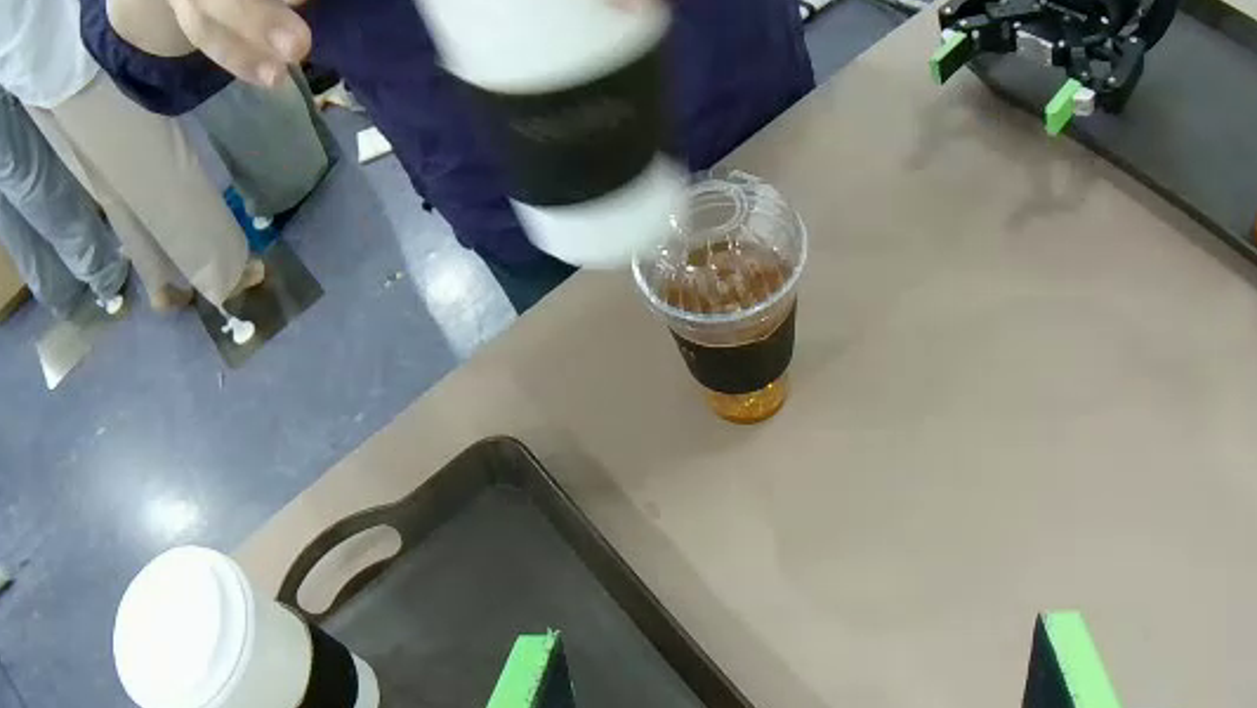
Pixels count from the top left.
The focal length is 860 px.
Q: Could a parallel gripper set to 130 millimetres close around the iced coffee cup at (720, 277)? Answer yes or no.
A: yes
Q: Could you check which is nearer to the camera, the iced coffee cup at (720, 277) or the white cup at (211, 650)?
A: the white cup
